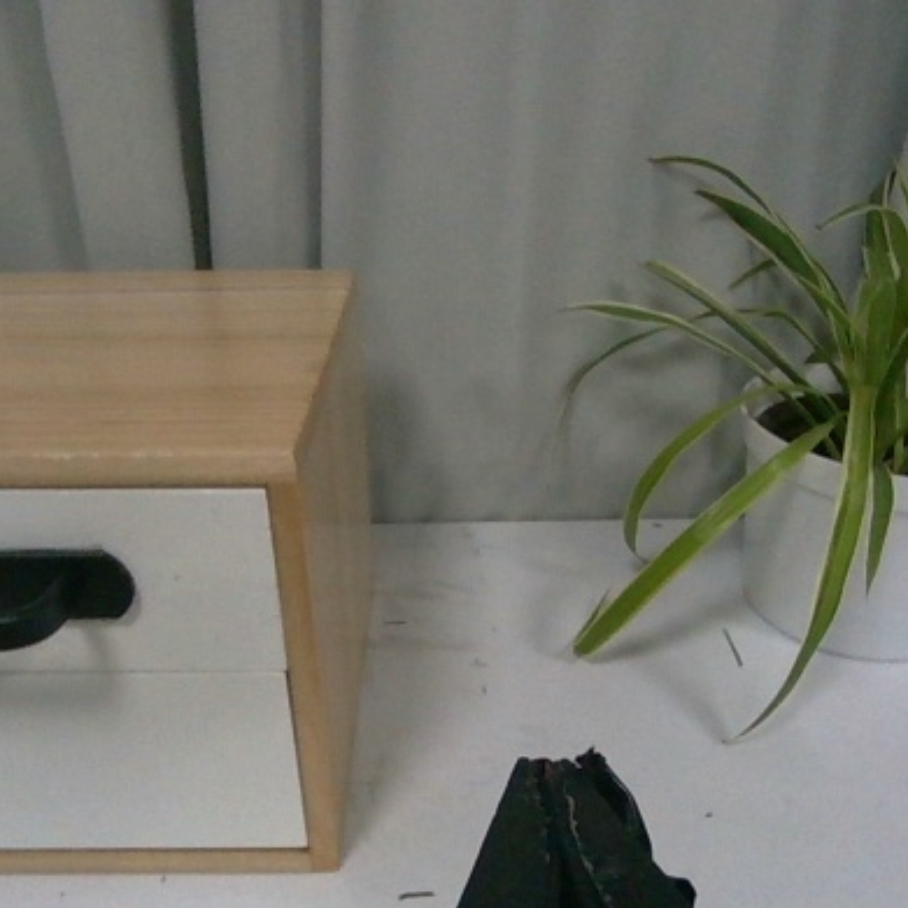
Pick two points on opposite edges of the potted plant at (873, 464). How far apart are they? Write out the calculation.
Real size ≈ 27.3 cm
Endpoints: (873, 196), (873, 657)
Apparent size = 657 - 196 = 461 px
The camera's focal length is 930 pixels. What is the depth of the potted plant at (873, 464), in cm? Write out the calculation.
Depth = focal length * real size / apparent size = 930 * 27.3 / 461 = 55.1 cm
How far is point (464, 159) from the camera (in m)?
0.548
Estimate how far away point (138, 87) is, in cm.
51.0
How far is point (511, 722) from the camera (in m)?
0.513
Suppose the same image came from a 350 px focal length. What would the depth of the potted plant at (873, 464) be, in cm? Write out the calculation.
Depth = focal length * real size / apparent size = 350 * 27.3 / 461 = 20.7 cm
